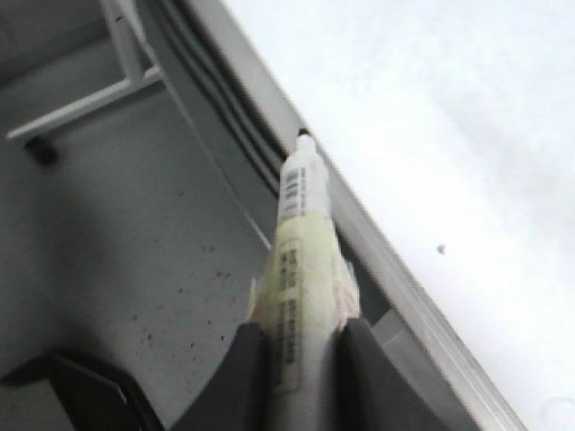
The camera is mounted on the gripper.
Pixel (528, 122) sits 25.0 centimetres from the camera.
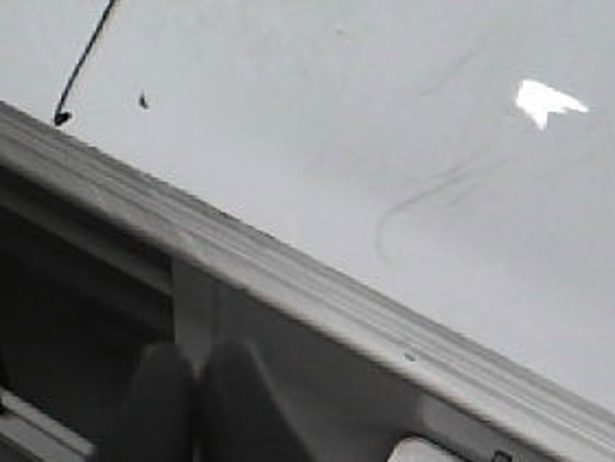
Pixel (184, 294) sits 45.7 centimetres from the camera.
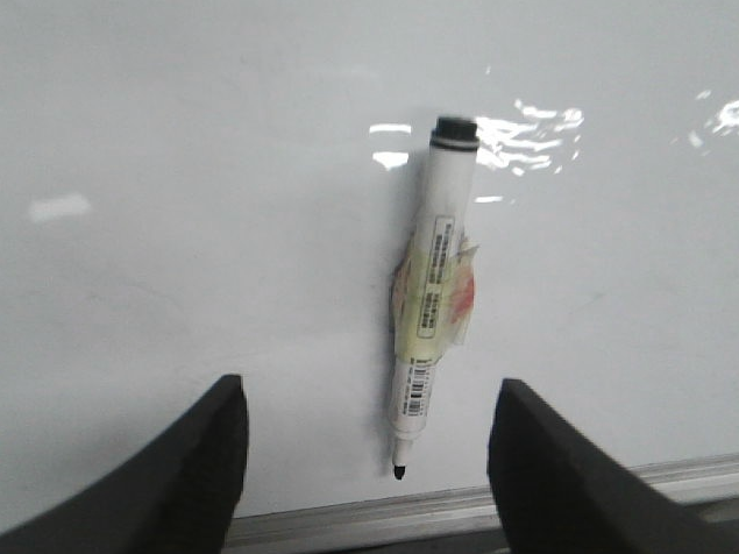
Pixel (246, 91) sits 19.2 centimetres from the camera.
